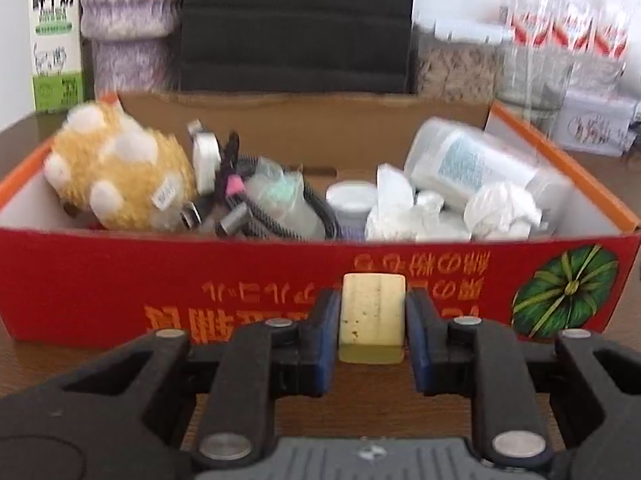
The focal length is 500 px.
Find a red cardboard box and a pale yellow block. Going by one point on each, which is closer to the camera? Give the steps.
Red cardboard box: at (96, 278), depth ≈ 18.9 cm
Pale yellow block: at (372, 308), depth ≈ 13.3 cm
Comparison: 13.3 < 18.9
Closer: pale yellow block
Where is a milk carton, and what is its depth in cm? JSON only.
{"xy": [56, 23], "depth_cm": 50.7}
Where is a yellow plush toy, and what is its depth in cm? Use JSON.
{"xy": [123, 167], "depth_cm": 21.5}
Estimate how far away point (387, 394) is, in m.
0.211
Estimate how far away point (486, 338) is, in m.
0.092
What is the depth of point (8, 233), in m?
0.174
